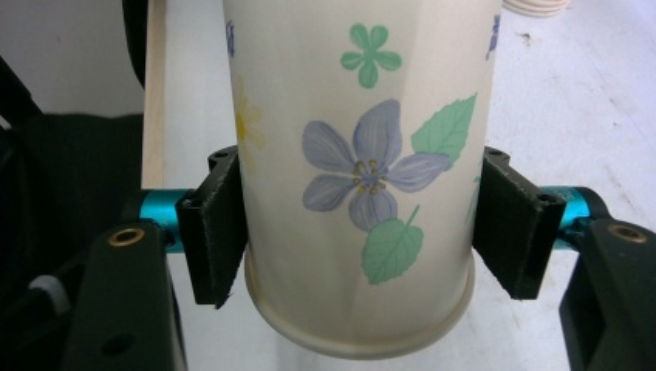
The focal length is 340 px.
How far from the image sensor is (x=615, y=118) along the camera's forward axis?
223 millimetres

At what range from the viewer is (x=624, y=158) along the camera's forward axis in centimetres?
20.9

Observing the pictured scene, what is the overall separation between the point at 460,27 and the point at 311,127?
0.034 meters

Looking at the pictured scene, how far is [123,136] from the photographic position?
313 millimetres

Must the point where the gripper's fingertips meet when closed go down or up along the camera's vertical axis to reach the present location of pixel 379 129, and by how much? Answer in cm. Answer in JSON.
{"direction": "up", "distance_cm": 1.7}

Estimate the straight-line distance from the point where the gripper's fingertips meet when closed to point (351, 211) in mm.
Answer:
41

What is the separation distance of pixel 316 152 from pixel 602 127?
239 mm

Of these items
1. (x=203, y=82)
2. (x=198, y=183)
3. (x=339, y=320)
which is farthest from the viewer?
(x=203, y=82)

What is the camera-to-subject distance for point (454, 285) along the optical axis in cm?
8.8

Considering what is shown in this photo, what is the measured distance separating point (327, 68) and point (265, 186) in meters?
0.030

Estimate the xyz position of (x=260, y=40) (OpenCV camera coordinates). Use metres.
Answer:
(-0.013, -0.028, 0.066)

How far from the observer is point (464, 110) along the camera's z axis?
7.0 centimetres

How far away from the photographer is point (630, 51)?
0.825 ft

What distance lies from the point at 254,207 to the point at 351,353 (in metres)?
0.044

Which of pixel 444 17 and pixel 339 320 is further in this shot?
pixel 339 320

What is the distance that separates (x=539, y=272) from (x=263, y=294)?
0.070m

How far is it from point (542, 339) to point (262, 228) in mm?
156

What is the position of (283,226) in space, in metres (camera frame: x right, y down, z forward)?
(-0.010, 0.010, 0.078)

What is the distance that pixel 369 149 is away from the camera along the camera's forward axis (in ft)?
0.220

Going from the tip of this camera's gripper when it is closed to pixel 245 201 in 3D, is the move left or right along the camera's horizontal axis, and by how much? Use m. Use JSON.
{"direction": "left", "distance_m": 0.031}

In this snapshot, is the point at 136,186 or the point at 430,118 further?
the point at 136,186

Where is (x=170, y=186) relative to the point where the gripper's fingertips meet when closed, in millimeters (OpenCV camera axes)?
(-93, -6, 68)

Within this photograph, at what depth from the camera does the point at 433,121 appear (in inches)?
2.67

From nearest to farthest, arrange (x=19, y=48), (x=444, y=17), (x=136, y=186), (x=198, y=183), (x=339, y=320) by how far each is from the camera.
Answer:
(x=444, y=17) < (x=339, y=320) < (x=198, y=183) < (x=136, y=186) < (x=19, y=48)

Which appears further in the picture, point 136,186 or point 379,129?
point 136,186

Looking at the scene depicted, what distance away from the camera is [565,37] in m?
0.253

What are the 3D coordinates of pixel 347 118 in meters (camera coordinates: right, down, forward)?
(0.004, -0.013, 0.065)
